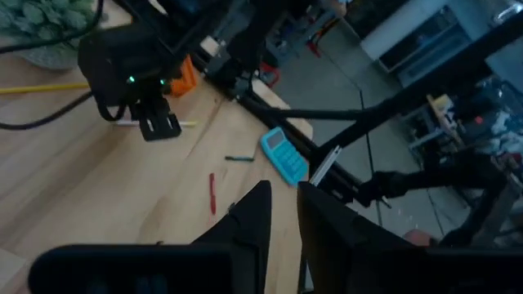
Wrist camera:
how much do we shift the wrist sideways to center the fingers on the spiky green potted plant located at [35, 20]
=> Close to 0.316 m left.
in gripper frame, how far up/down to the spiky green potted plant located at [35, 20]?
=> Move the gripper 0.099 m up.
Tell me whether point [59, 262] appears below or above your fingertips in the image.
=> In the image, point [59, 262] is below the fingertips.
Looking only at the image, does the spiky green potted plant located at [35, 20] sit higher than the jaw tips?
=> Yes.
